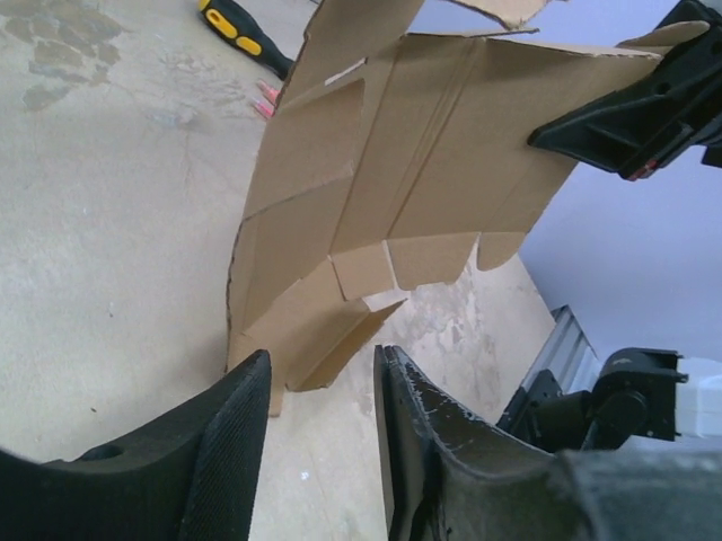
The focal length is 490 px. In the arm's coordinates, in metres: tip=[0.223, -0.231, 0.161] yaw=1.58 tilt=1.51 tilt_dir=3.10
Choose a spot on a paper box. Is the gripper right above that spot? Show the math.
Paper box: pixel (402, 177)
Where the gripper would land: (131, 461)
Error right in the image ~ 0.082 m
Error up in the image ~ 0.171 m
Image right, in the arm's axes = (cos(yaw), sin(yaw)) = (cos(1.58), sin(1.58)) = (-0.009, 1.000)
Image up, in the arm's axes = (-sin(yaw), cos(yaw)) = (-1.000, -0.009)
Move = error right * image right + error up * image up = 0.082 * (-0.009, 1.000) + 0.171 * (-1.000, -0.009) = (-0.172, 0.080) m
Target = tip + move = (0.223, -0.231) + (-0.172, 0.080) = (0.051, -0.151) m
Length of the move = sqrt((-0.172)**2 + 0.080**2) = 0.190 m
Lined up (within 0.02 m)? 0.190 >= 0.02, so no
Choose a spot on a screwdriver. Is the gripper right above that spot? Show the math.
Screwdriver: pixel (236, 28)
Where the gripper would land: (131, 461)
Error right in the image ~ -0.023 m, ignoring height (the point only appears right of the landing spot because of the viewpoint)
Error up in the image ~ 0.351 m
Image right, in the arm's axes = (cos(yaw), sin(yaw)) = (cos(1.58), sin(1.58)) = (-0.009, 1.000)
Image up, in the arm's axes = (-sin(yaw), cos(yaw)) = (-1.000, -0.009)
Move = error right * image right + error up * image up = -0.023 * (-0.009, 1.000) + 0.351 * (-1.000, -0.009) = (-0.351, -0.026) m
Target = tip + move = (0.223, -0.231) + (-0.351, -0.026) = (-0.128, -0.257) m
Length of the move = sqrt((-0.351)**2 + (-0.026)**2) = 0.352 m
Lined up (within 0.02 m)? 0.352 >= 0.02, so no
